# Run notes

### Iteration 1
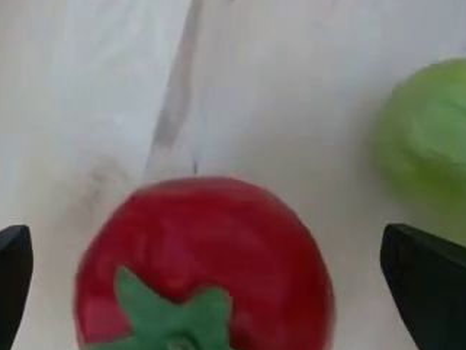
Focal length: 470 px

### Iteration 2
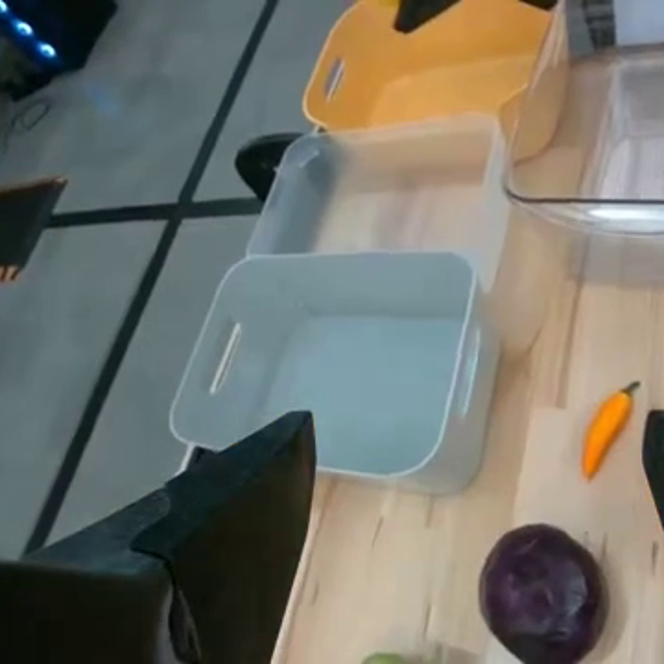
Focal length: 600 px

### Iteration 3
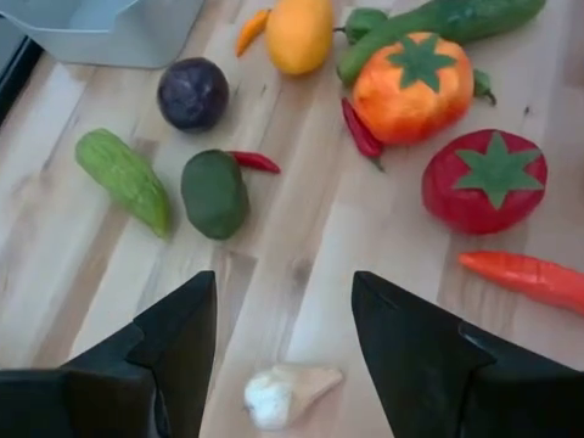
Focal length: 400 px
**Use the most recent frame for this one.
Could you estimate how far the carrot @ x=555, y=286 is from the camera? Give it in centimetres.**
23.0

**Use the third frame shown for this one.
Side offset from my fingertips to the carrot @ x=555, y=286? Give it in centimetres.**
right: 17.1

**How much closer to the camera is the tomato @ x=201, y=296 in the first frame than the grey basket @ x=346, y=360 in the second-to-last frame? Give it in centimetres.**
35.7

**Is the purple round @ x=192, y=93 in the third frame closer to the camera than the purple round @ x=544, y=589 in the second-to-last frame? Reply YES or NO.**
NO

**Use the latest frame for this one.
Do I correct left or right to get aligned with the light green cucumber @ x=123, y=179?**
left

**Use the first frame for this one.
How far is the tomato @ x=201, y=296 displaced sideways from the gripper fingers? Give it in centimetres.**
left: 0.2

